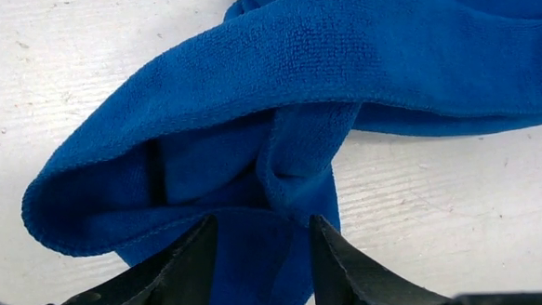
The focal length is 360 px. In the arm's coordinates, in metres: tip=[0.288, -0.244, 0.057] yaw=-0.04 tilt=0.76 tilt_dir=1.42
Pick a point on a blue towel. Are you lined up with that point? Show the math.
Blue towel: pixel (423, 35)
Where the gripper would land if lowered straight down: (262, 213)
Offset right in the picture ≈ 0.059 m
Offset up in the picture ≈ 0.072 m
Picture right, in the arm's axes = (cos(yaw), sin(yaw)) = (cos(-0.04), sin(-0.04)) = (0.999, -0.040)
Picture up, in the arm's axes = (-sin(yaw), cos(yaw)) = (0.040, 0.999)
Move = offset right × picture right + offset up × picture up = 0.059 × (0.999, -0.040) + 0.072 × (0.040, 0.999) = (0.062, 0.070) m
Goal = tip + move = (0.288, -0.244) + (0.062, 0.070) = (0.350, -0.174) m
Distance to move = √(0.062² + 0.070²) = 0.094 m
Lined up (within 0.02 m)? 0.094 ≥ 0.02, so no
